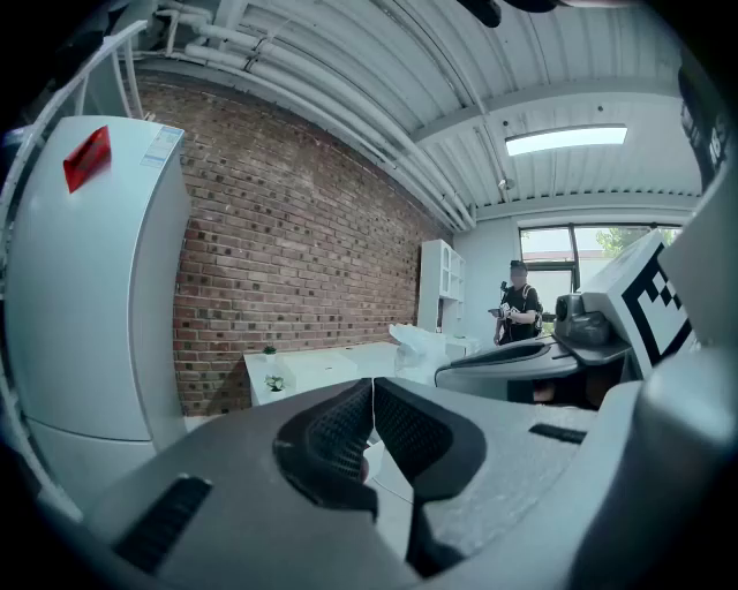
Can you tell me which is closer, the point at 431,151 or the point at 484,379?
the point at 484,379

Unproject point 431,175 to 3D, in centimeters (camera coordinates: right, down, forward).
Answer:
(73.2, -138.8, 177.5)

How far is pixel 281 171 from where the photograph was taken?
975 mm

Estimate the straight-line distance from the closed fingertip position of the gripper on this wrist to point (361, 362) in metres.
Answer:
1.033

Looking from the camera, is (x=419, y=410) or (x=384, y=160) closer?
(x=419, y=410)

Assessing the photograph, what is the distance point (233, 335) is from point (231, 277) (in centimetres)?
33.5

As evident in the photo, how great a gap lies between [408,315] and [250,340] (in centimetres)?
162.6

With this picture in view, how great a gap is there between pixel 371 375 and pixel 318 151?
1652 millimetres

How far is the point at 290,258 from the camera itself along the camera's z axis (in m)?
1.071

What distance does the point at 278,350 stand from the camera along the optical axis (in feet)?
3.357

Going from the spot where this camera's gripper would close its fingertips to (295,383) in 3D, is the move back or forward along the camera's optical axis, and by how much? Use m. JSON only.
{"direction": "forward", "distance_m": 0.513}

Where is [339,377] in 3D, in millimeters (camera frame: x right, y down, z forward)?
(-143, 401, 774)

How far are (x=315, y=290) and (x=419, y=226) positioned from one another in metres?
1.674

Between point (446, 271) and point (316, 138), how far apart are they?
1932mm

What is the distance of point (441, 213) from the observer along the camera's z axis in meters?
2.430

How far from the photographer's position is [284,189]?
1004 millimetres

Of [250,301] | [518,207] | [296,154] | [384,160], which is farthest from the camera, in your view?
[518,207]

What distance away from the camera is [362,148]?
1.392m

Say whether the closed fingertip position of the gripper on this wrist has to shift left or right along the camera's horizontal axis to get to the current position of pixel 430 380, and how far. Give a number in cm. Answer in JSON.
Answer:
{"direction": "right", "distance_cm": 4.2}

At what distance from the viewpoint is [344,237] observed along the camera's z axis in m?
1.370

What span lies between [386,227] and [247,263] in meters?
1.323

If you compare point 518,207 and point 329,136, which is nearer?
point 329,136

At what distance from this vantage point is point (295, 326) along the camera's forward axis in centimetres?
110.9

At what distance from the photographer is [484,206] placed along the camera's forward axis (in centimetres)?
257.9

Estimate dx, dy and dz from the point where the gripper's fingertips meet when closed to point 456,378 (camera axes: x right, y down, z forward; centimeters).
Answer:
(5.6, 1.1, 0.5)

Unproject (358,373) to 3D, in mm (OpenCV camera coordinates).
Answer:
(-62, 429, 873)

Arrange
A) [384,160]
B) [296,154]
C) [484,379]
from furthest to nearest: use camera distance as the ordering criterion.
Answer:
[384,160]
[296,154]
[484,379]
